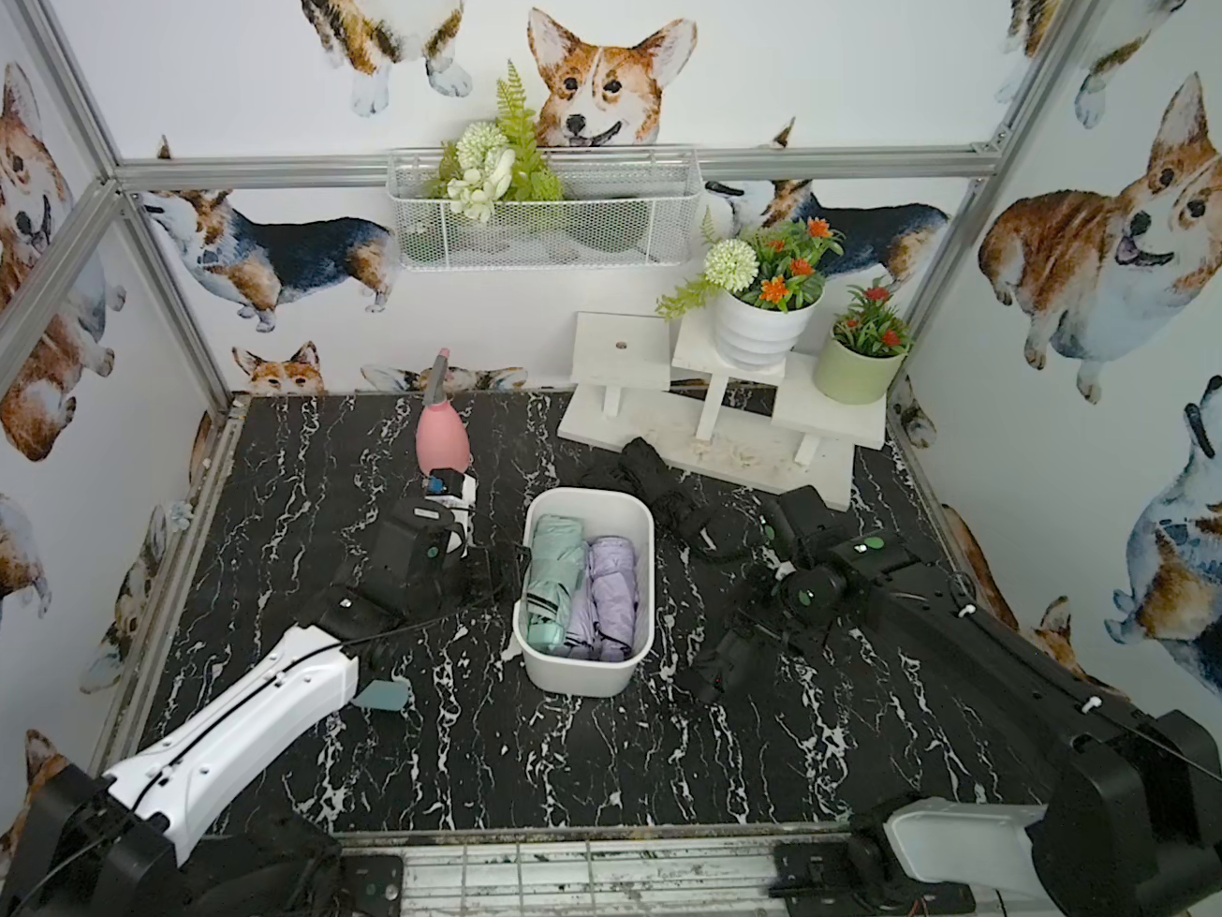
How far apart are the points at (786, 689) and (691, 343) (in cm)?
48.0
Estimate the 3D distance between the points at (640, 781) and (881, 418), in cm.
59.3
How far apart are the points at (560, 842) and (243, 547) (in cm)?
60.3
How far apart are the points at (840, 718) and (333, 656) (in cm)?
65.9
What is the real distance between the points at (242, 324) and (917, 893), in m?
1.172
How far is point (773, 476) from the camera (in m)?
1.110
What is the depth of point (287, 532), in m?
1.064
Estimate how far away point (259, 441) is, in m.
1.184
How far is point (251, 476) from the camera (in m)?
1.134
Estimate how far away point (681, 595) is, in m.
0.990
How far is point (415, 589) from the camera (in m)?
0.656
